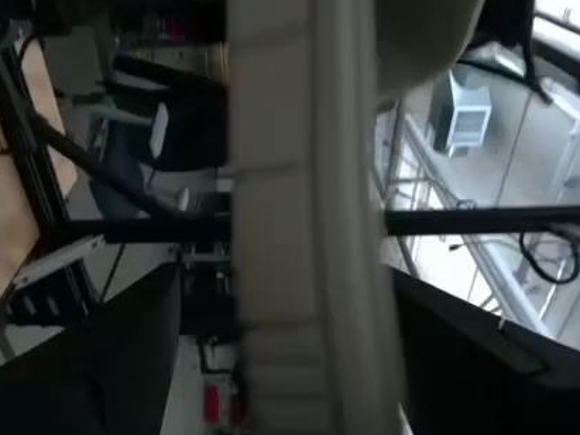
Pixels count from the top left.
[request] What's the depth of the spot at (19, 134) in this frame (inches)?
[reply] 24.6
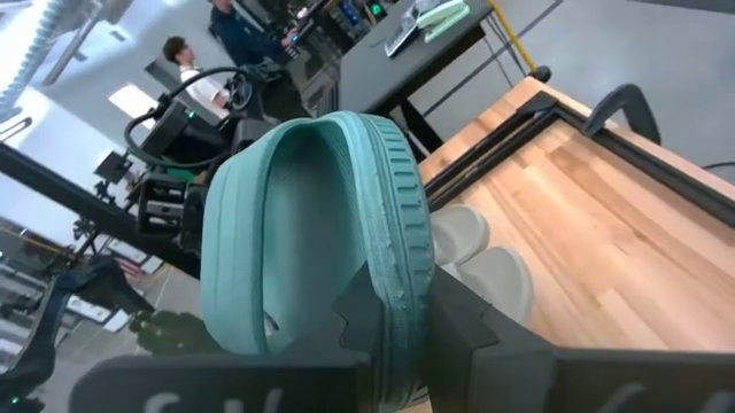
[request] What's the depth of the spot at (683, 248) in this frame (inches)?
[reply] 16.9
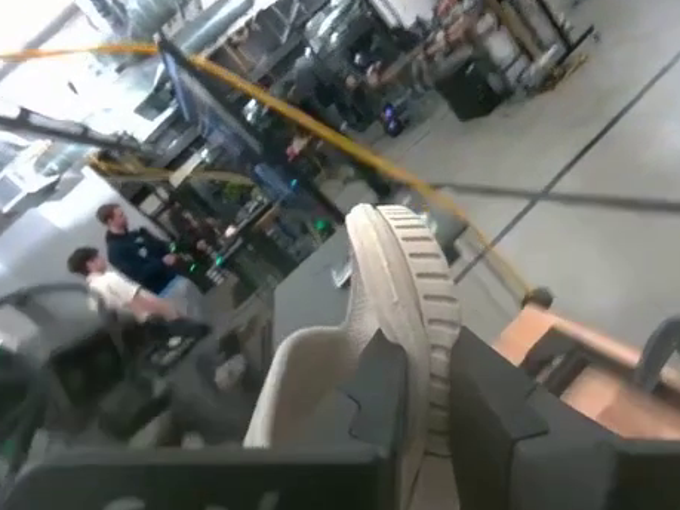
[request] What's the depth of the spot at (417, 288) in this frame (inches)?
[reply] 4.1
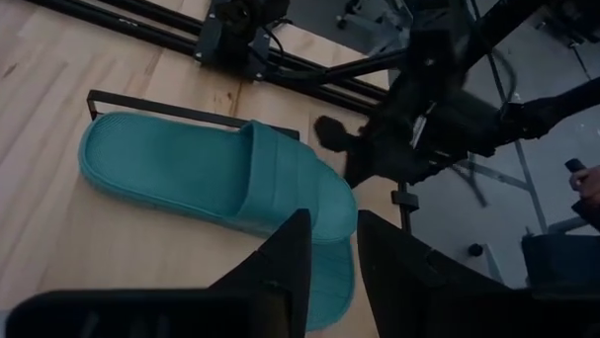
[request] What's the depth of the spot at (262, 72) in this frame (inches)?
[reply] 23.3
